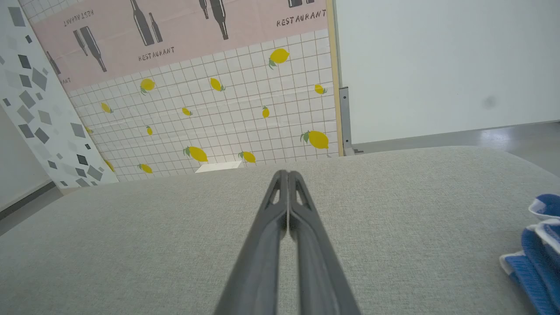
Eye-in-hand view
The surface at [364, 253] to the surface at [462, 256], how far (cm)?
I'd say 9 cm.
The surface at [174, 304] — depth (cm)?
Approximately 22 cm.
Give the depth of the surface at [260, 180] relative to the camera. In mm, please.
405 mm or so.
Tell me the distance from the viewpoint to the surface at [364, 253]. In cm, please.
23 cm, roughly.
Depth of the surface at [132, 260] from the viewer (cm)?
It's roughly 28 cm from the lens.
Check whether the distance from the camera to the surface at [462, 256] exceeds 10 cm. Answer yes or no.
Yes.
